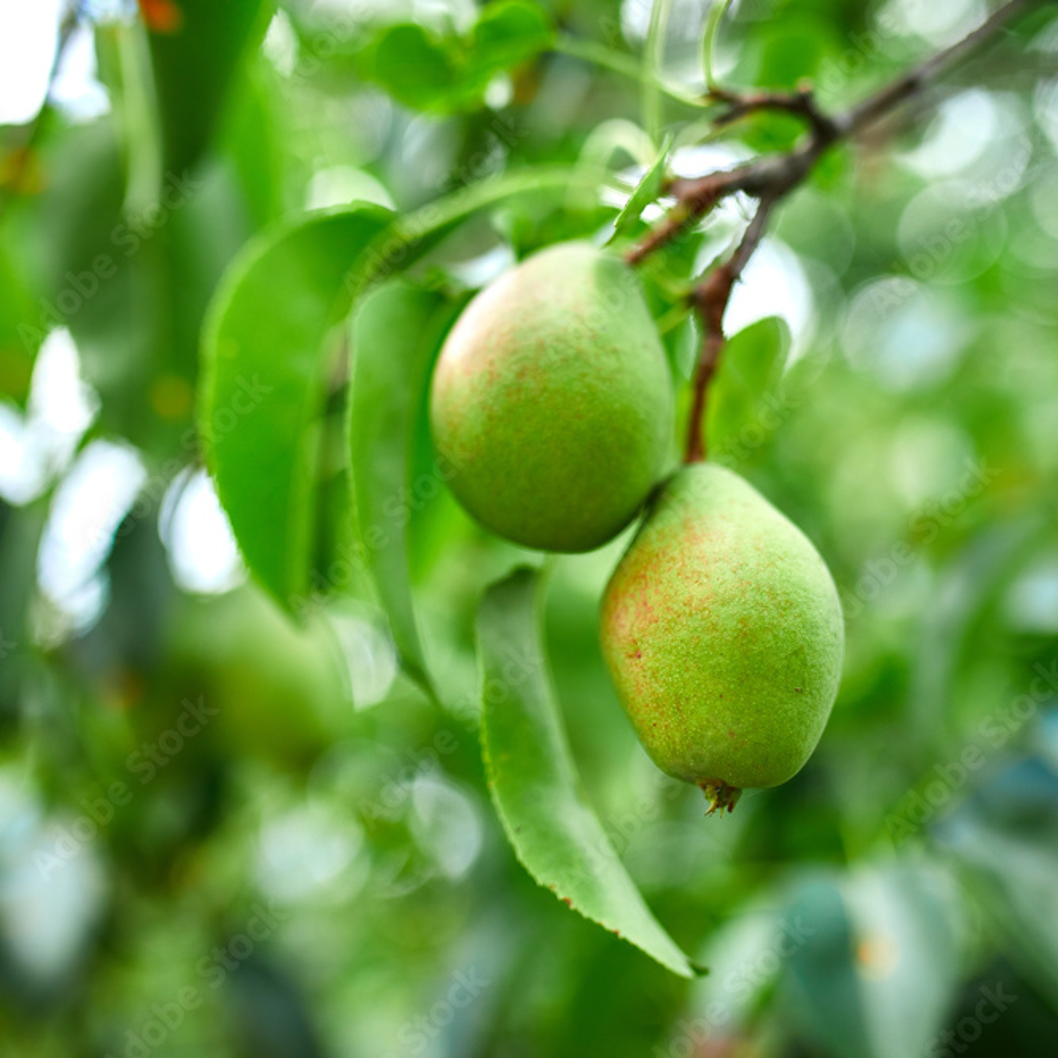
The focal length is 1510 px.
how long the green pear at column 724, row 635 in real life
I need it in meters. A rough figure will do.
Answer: 0.06 meters.
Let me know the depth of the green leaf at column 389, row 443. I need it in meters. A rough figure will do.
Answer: 0.33 meters.
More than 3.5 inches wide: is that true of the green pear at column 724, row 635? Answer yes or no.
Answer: No.
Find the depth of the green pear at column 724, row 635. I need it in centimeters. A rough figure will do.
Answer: 26 centimeters.
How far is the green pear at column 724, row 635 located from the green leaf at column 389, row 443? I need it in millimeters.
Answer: 98 millimeters.
